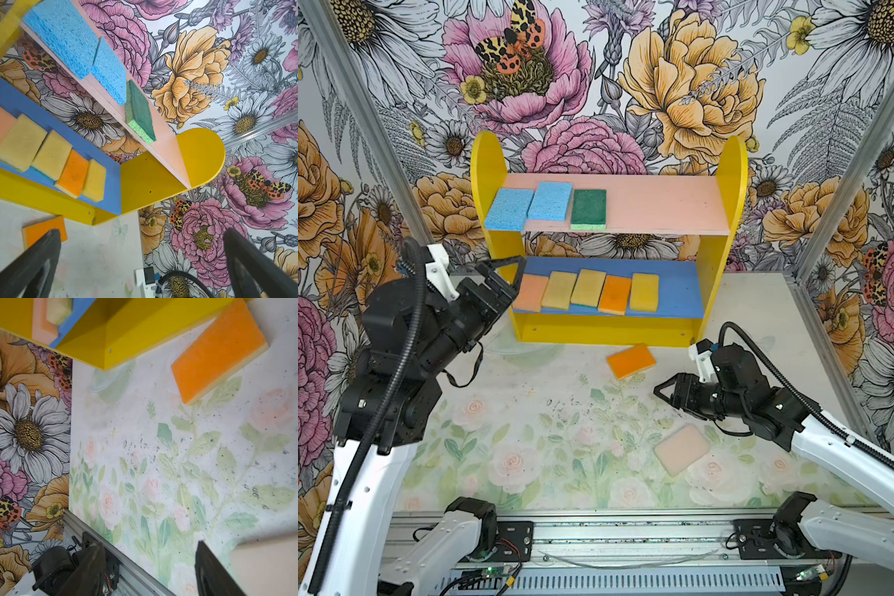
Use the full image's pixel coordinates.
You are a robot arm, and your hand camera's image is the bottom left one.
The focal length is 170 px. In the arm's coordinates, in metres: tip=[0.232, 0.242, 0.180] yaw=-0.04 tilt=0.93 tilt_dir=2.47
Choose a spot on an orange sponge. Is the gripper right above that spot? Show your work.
Orange sponge: pixel (218, 352)
Going straight down, the gripper lands at: (246, 500)
Error right in the image ≈ -0.025 m
Error up in the image ≈ 0.180 m
Image right, in the arm's axes = (cos(yaw), sin(yaw)) = (cos(-0.04), sin(-0.04)) = (0.999, -0.040)
Image up, in the arm's axes = (-sin(yaw), cos(yaw)) = (0.040, 0.999)
Move = error right · image right + error up · image up = -0.025 · (0.999, -0.040) + 0.180 · (0.040, 0.999) = (-0.018, 0.181) m
Target = tip + move = (0.232, 0.242) + (-0.018, 0.181) = (0.214, 0.423) m
Distance to move = √((-0.018)² + 0.181²) = 0.182 m
Lined up (within 0.02 m)? 0.182 ≥ 0.02, so no
